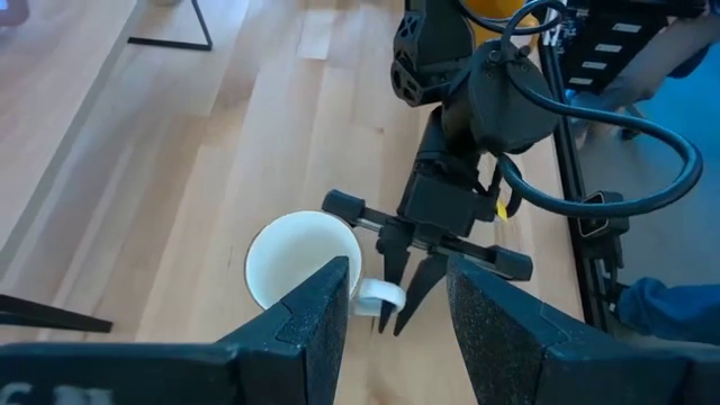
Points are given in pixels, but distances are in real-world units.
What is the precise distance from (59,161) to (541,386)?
0.37 meters

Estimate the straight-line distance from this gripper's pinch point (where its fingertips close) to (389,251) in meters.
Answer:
0.20

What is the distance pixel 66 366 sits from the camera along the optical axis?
0.115ft

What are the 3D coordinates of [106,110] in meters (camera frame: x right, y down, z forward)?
(-0.347, -0.129, 0.487)

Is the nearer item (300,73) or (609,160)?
(300,73)

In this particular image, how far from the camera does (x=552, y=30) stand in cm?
58.9

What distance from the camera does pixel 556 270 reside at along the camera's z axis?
1.399ft

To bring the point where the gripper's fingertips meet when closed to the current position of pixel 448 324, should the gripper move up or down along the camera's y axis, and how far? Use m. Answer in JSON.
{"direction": "down", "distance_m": 0.109}

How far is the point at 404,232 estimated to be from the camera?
1.020 ft

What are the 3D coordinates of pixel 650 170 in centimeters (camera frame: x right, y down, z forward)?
(123.5, -15.4, 154.6)

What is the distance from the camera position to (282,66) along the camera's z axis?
537 millimetres

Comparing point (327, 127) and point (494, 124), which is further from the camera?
point (327, 127)

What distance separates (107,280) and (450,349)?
0.38 meters

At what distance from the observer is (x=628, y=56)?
27.64 inches

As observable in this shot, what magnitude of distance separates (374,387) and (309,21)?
0.54m

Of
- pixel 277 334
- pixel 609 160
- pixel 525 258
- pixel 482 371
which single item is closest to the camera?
pixel 277 334

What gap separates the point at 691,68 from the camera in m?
1.17

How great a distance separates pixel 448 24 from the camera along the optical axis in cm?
31.1

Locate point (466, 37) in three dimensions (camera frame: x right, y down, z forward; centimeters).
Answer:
(9.1, -14.8, 31.9)

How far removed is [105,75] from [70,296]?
9.18 inches

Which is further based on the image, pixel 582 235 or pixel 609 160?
pixel 609 160

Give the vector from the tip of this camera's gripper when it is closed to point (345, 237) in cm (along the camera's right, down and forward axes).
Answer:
(-2.4, 0.6, 18.0)

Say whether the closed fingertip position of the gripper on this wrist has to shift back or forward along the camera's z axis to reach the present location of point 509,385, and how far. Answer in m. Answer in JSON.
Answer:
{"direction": "back", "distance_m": 0.040}

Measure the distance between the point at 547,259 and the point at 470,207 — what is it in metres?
0.22

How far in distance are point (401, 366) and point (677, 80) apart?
2.25 meters

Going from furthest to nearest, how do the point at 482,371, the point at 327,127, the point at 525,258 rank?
the point at 327,127, the point at 525,258, the point at 482,371

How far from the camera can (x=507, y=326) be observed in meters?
0.07
